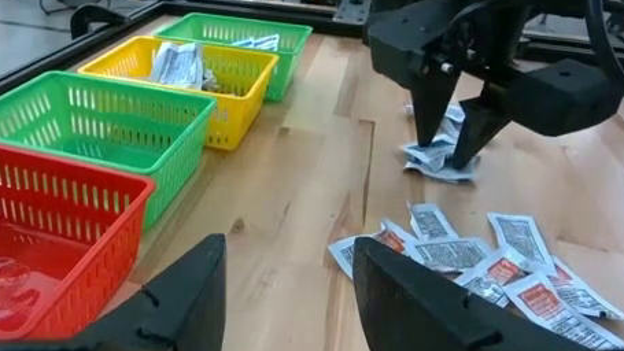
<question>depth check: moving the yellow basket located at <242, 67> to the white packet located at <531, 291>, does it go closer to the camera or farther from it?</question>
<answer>closer</answer>
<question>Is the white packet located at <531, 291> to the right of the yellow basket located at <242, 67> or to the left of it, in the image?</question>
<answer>right</answer>
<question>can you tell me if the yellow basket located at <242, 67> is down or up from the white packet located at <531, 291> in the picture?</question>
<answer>up</answer>
